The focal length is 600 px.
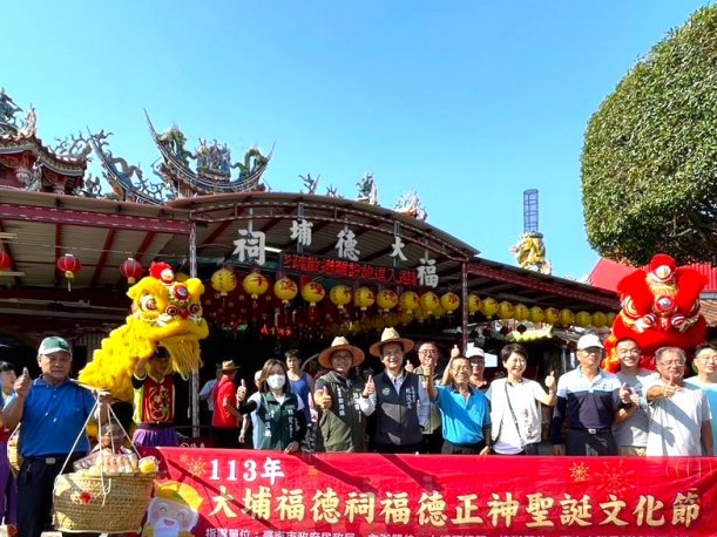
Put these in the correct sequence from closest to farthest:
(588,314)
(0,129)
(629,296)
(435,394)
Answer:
1. (435,394)
2. (629,296)
3. (588,314)
4. (0,129)

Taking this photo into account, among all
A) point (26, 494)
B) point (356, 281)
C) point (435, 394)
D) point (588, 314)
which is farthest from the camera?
point (588, 314)

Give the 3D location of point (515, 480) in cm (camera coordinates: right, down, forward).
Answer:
(118, 158, 427)

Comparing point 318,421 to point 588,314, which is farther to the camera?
point 588,314

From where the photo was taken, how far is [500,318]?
1188 centimetres

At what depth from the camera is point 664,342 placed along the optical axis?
606cm

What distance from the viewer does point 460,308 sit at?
11.6 metres

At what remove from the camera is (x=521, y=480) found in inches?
168

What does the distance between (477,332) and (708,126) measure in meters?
9.77

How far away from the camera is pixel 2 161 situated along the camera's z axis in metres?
18.5

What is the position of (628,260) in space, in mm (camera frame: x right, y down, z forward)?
(5739, -163, 12132)

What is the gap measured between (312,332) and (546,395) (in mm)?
11266

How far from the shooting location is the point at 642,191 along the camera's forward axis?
938cm

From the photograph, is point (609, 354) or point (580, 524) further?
point (609, 354)

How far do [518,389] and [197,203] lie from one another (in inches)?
204

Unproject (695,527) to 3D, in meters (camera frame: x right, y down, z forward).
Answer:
(2.52, 1.94, 4.07)

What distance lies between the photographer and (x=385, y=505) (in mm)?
4413

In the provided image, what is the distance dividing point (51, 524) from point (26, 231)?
17.1 feet

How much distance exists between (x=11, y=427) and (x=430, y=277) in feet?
24.2

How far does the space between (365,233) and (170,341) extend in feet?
19.5

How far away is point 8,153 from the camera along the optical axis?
1847 cm

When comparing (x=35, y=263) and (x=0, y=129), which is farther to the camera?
(x=0, y=129)

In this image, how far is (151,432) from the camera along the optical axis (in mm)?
5071
